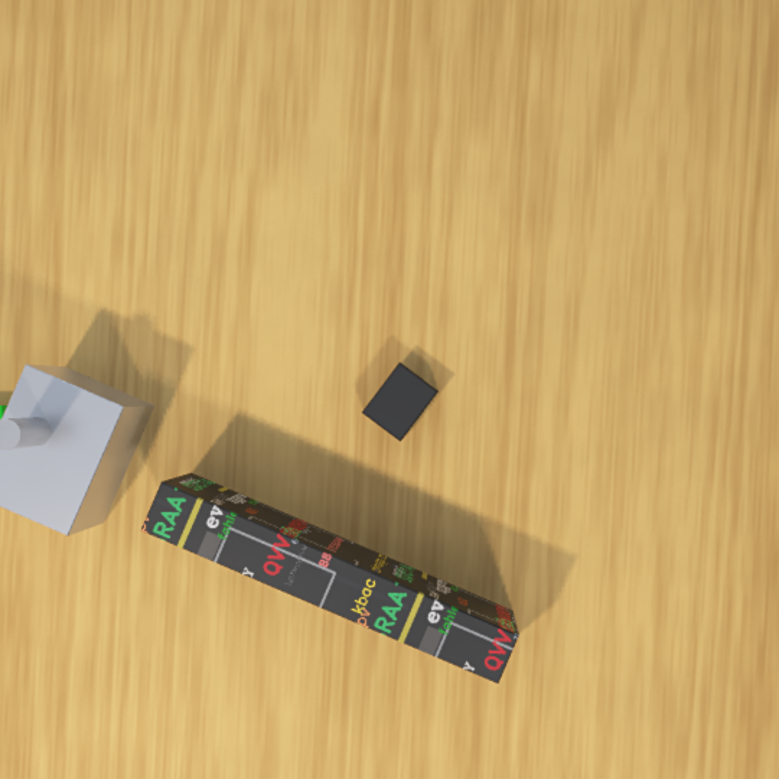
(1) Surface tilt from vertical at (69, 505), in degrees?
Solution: 89
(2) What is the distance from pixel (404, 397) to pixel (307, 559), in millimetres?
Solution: 100
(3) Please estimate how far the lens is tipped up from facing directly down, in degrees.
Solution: 4
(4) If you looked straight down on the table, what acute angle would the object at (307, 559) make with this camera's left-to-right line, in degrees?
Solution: 23
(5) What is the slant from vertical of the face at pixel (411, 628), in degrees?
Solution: 90
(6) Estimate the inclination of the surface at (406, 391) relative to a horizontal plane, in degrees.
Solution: 0
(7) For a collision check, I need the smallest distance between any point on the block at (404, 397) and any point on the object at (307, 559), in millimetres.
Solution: 62
